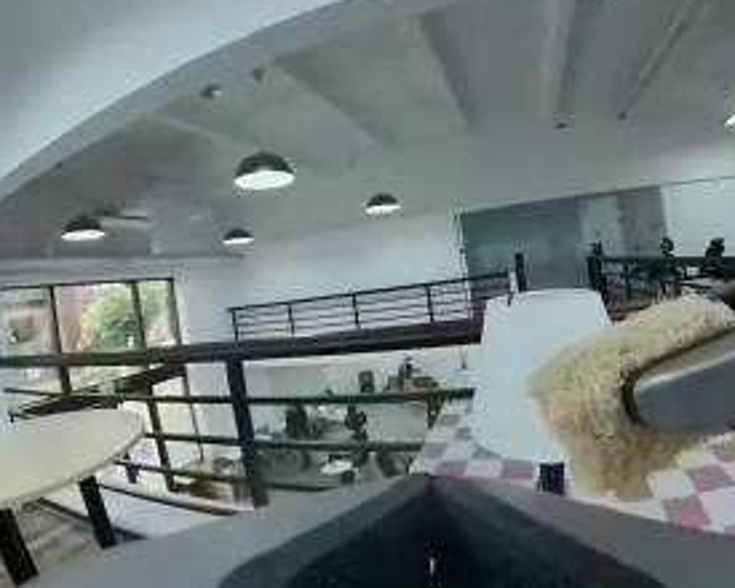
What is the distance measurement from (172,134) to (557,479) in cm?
597.4

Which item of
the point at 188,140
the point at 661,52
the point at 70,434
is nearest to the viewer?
the point at 70,434

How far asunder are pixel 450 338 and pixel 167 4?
191.3 cm

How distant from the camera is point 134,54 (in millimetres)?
1627

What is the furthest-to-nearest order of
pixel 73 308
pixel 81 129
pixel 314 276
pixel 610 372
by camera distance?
pixel 314 276
pixel 73 308
pixel 81 129
pixel 610 372

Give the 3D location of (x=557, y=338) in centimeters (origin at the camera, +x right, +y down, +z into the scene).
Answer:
(21.2, 5.2, 42.1)

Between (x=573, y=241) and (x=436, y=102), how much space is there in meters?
3.364

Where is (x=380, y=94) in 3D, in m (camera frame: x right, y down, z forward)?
(0.135, -2.748, 5.208)

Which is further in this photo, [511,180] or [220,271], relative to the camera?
[220,271]

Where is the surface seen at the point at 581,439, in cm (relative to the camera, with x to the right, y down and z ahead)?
(8.3, 5.9, 14.2)

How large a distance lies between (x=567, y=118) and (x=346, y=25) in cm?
620.6

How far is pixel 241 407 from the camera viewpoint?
1.608 metres

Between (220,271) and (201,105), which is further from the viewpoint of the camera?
(220,271)

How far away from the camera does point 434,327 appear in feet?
4.244

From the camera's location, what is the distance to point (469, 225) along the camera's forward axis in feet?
23.075

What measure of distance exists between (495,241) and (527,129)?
208.8cm

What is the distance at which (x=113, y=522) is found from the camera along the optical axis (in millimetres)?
1913

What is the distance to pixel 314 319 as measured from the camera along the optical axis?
810.0 centimetres

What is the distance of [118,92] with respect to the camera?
65.99 inches

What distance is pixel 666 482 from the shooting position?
1.792 feet

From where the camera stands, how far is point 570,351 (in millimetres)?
157

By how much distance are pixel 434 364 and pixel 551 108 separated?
15.393ft

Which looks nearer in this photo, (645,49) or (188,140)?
(645,49)
